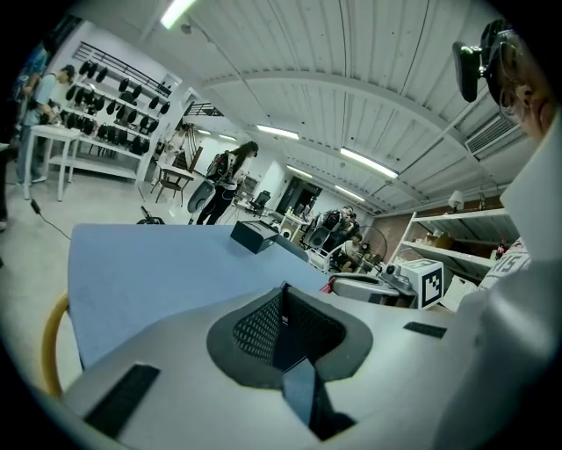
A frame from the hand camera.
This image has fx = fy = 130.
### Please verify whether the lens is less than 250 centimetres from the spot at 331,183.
no

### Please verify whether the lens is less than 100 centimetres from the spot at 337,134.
no

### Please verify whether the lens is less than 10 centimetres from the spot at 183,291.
no

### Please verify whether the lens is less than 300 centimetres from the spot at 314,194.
no

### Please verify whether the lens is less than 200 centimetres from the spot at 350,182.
no

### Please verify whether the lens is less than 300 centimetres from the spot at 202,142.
no

